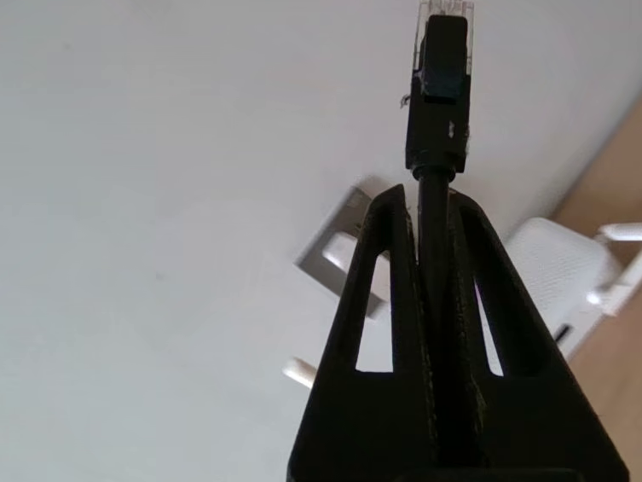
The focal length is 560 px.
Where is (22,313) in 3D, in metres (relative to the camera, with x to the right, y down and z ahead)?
(-0.229, 0.056, 0.452)

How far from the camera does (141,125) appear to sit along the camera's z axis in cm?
44.7

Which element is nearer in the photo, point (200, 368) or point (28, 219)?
point (28, 219)

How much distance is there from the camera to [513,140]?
0.529m

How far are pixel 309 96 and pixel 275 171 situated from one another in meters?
0.070

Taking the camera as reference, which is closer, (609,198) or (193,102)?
(193,102)

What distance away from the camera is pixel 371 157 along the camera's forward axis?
1.628 feet

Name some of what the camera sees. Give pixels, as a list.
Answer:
- ethernet cable [438,85]

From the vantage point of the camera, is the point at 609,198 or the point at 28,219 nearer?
the point at 28,219

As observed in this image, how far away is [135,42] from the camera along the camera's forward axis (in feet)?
1.431

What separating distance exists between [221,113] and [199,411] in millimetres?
258

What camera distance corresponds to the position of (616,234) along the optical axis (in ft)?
1.413

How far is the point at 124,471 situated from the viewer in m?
0.495

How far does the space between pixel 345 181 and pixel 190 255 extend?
0.482 ft

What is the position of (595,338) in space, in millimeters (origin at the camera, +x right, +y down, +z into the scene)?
(220, 78, 424)

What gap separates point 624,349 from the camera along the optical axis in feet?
1.310

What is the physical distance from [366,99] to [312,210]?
109mm

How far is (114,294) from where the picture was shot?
1.527 feet
